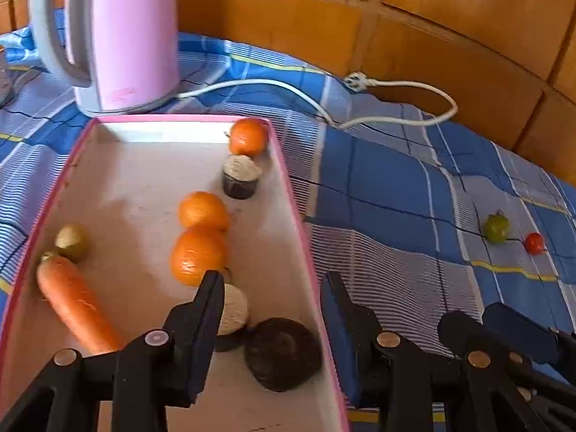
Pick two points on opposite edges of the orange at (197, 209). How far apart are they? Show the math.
Real size ≈ 3.5 cm
Edges: (178, 207), (227, 212)
Apparent size = sqrt((227 - 178)^2 + (212 - 207)^2) = 49 px
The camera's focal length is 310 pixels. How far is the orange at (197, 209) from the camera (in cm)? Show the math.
Distance from the camera = focal length * real size / apparent size = 310 * 3.5 / 49 = 22.1 cm
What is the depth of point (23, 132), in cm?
29.5
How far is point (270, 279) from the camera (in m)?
0.211
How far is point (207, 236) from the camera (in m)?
0.188
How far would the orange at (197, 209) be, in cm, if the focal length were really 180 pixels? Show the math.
Distance from the camera = focal length * real size / apparent size = 180 * 3.5 / 49 = 12.9 cm
